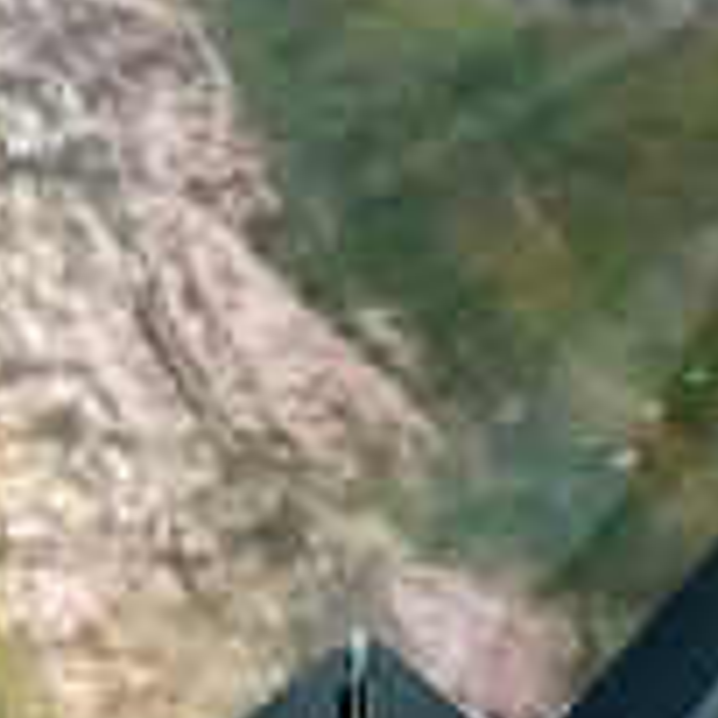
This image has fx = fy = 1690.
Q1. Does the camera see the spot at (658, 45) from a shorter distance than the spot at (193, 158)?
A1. nope

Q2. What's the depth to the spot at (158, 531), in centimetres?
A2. 50.5

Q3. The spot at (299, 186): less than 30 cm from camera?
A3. nope

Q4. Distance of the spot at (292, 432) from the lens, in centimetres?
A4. 54.5

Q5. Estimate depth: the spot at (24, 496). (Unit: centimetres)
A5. 48.1

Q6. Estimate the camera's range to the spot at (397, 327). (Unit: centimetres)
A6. 58.4

